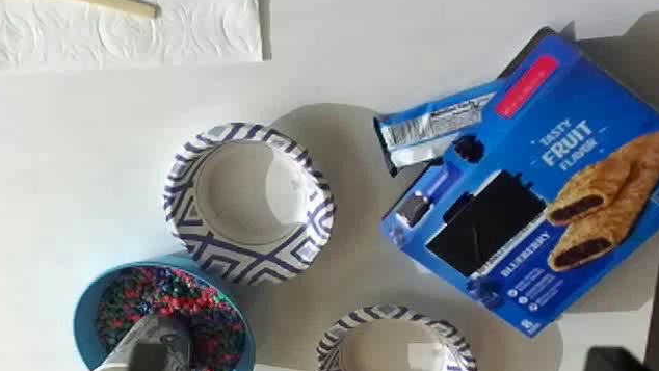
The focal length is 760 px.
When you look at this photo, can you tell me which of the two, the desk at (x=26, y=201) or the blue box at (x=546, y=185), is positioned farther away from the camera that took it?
the desk
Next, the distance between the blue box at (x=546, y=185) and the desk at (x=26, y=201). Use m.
0.461 m
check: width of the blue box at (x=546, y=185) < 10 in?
yep
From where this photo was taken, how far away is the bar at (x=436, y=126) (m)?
0.591 m
